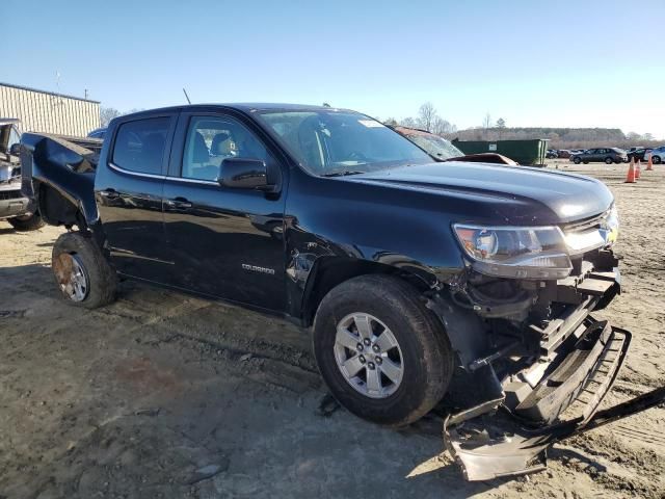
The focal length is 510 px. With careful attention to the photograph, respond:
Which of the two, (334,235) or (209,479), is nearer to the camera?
(209,479)

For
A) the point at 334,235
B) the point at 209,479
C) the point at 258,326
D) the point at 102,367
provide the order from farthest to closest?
the point at 258,326 > the point at 102,367 > the point at 334,235 > the point at 209,479

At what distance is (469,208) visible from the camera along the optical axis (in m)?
2.68

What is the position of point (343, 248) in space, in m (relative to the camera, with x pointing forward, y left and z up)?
(3.05, -0.07, 0.00)

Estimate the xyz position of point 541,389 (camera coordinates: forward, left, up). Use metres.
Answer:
(2.81, -1.16, -0.77)

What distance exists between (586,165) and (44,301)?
156ft

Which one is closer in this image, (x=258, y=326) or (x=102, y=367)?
(x=102, y=367)

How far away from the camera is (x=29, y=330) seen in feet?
15.3

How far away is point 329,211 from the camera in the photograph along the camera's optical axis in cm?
313

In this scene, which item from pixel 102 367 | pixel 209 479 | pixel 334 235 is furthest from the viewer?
pixel 102 367

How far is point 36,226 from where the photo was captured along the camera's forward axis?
9594mm

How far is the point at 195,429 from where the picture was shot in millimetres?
3045

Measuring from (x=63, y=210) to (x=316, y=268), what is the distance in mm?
3744

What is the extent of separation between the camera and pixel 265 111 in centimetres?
379

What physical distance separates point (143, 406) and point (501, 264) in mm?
2395

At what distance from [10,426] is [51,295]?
2.88 m

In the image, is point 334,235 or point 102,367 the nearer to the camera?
point 334,235

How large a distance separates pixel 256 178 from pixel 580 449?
8.11ft

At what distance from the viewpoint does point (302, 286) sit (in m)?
3.35

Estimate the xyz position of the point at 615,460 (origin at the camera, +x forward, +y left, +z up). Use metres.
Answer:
(2.69, -1.50, -1.12)

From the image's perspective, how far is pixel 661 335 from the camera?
423cm

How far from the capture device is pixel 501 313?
103 inches

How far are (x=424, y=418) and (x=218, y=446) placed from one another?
1246mm
